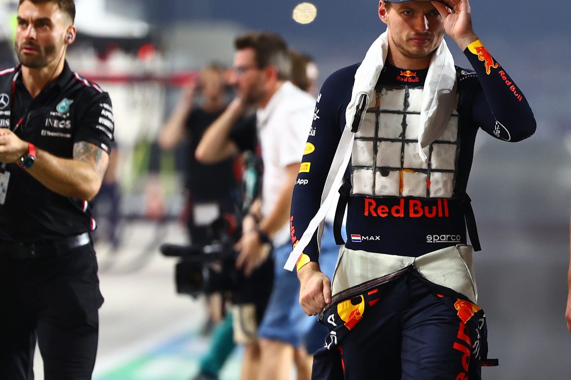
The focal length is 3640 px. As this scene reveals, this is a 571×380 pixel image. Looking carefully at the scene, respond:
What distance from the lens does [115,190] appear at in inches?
2139

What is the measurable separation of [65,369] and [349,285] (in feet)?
5.59

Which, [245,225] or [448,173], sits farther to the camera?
[245,225]

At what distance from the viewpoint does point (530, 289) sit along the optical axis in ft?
140

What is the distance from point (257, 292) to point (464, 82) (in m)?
7.11

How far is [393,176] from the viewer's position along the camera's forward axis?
10956mm

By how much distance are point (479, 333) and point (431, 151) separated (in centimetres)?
56

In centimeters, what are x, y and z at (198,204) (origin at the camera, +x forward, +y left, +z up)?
(2521, 60, -10)

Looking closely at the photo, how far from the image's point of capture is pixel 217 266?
61.8 ft

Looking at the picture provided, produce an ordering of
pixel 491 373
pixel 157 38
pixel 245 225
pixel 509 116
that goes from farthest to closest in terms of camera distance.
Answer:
pixel 157 38, pixel 491 373, pixel 245 225, pixel 509 116

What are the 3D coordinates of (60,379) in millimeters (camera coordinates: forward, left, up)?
(12408, 769, -647)

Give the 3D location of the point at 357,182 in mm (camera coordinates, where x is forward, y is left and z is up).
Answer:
(11055, -218, 22)

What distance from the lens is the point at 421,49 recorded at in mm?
10937

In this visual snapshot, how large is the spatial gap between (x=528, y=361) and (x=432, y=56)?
17157 mm

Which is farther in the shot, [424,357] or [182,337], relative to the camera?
[182,337]

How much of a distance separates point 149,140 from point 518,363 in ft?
113

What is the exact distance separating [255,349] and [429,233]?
7185 millimetres

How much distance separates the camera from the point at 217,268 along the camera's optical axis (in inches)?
740

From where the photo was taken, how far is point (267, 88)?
17.2 metres

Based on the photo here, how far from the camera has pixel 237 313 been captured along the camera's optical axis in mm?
18367

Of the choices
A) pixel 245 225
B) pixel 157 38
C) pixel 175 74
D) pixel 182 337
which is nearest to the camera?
pixel 245 225

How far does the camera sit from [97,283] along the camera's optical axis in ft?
41.5

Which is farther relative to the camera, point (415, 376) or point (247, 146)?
point (247, 146)
